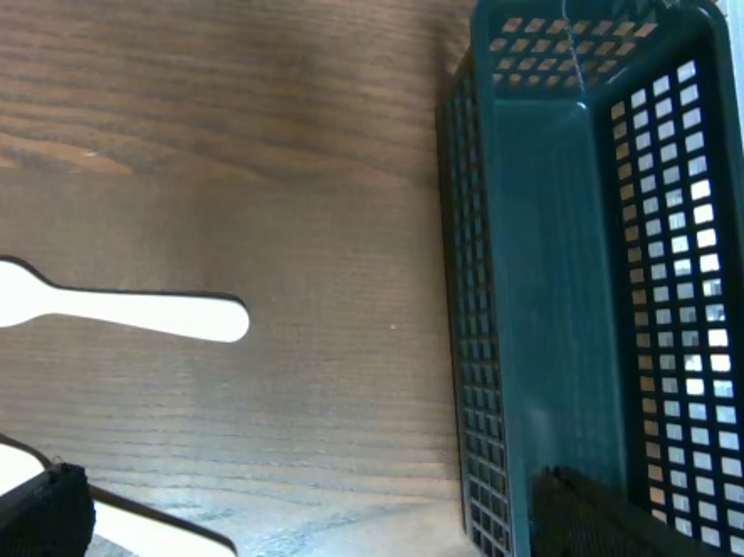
Prompt: If each half of the frame held a separate inventory, which half's inventory, right or left, would be missing the dark green basket at column 613, row 388? Format: JSON
Response: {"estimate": "left"}

Prompt: Pushing it away from the image centre, which direction does the dark green basket at column 613, row 388 go: left or right? Format: JSON
Response: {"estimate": "right"}

